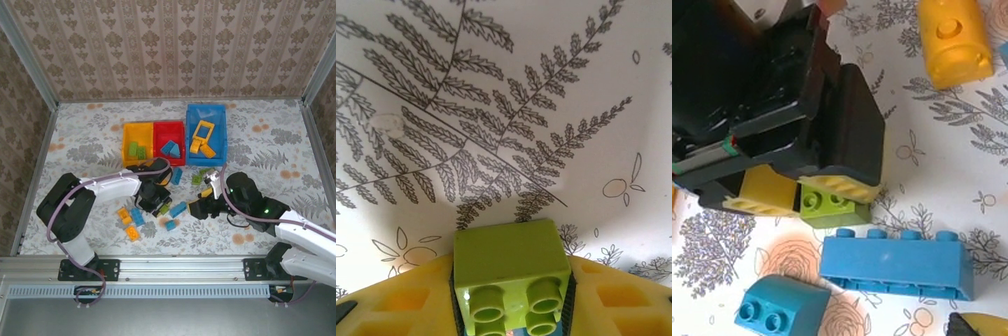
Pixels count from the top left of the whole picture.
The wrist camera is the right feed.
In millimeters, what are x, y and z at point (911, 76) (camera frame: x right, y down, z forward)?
(41, -54, 292)

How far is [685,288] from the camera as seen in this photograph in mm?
292

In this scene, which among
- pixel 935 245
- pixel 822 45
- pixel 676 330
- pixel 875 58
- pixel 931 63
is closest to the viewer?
pixel 822 45

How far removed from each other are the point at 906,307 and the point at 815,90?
12.2 cm

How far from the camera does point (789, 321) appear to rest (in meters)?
0.228

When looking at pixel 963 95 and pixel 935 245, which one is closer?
pixel 935 245

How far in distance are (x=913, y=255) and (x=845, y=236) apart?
34 millimetres

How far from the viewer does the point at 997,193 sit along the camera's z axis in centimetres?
24.5

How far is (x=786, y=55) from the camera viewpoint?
18.3 centimetres

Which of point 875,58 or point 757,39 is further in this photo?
point 875,58

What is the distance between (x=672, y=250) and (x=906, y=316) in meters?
0.158

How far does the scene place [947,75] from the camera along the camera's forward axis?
0.264 metres

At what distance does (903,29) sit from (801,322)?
0.612ft

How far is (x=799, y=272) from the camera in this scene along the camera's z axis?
26.7cm

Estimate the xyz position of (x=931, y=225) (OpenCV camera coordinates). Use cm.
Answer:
(4.5, 2.9, 25.1)

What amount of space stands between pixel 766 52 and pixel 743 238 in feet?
0.449

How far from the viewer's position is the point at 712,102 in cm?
17.9

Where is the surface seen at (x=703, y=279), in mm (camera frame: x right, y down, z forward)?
(-83, 68, 289)

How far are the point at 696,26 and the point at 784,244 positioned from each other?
5.83 inches

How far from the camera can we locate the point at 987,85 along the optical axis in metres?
0.270

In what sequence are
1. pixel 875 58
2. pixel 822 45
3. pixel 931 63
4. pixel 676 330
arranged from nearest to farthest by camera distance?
pixel 822 45
pixel 931 63
pixel 676 330
pixel 875 58

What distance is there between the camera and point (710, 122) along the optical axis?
0.603 ft

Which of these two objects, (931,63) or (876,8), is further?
(876,8)
